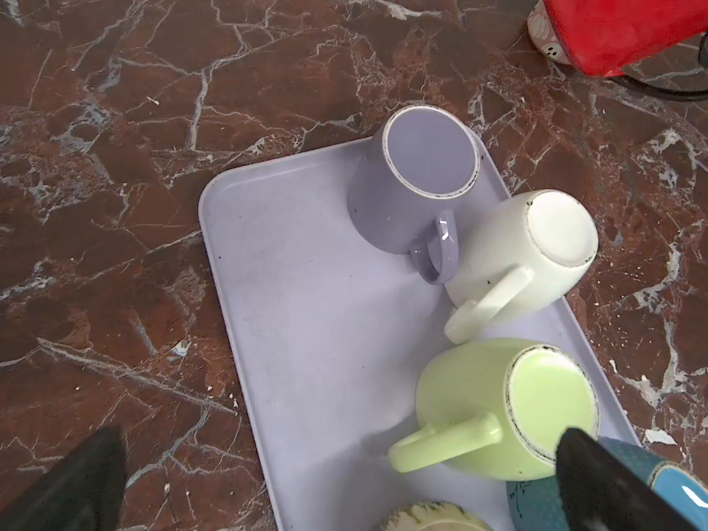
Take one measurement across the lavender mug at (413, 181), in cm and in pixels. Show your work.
Real span: about 11.1 cm
Opposite edges: (397, 253), (431, 105)
Span in the image = sqrt((431 - 397)^2 + (253 - 105)^2) = 152 px
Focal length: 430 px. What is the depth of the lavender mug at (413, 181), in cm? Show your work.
Depth = focal length * real span / span in the image = 430 * 11.1 / 152 = 31.4 cm
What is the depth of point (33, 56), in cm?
36.9
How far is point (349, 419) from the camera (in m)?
0.304
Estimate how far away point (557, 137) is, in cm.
45.7
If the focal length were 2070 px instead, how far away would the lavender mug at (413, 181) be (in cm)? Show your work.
Depth = focal length * real span / span in the image = 2070 * 11.1 / 152 = 151.2 cm
